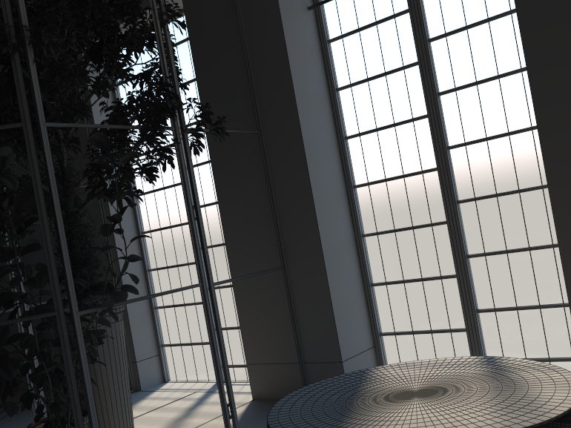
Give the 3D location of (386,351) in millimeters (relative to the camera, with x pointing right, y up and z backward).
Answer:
(854, -1160, -5575)

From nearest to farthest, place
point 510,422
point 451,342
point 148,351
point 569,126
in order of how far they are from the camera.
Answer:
point 510,422
point 569,126
point 451,342
point 148,351

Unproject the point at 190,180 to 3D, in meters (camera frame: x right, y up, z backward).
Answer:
(-0.68, 0.24, -4.68)

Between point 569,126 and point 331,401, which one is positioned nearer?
point 331,401

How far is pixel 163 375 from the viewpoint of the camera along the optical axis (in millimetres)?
7169

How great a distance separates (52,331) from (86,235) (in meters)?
3.35

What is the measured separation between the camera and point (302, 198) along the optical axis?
17.3 ft

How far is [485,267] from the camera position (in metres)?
5.04

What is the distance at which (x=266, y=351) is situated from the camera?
560cm

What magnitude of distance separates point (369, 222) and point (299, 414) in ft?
7.46

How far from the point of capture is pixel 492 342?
504cm

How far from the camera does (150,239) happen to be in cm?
717

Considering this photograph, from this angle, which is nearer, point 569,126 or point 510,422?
point 510,422

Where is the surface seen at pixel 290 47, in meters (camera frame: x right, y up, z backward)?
(0.04, 1.33, -5.29)

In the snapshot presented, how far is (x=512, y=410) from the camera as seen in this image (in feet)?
10.4

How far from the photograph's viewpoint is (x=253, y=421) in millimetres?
5014

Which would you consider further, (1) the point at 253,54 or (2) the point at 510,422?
(1) the point at 253,54

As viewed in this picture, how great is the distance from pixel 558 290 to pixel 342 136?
207 cm

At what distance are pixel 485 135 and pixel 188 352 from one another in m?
3.81

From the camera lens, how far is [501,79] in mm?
4871

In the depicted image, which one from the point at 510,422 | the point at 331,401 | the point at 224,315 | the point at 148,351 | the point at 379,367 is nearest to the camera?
the point at 510,422

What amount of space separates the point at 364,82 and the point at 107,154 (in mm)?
2189

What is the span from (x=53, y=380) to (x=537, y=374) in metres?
3.08
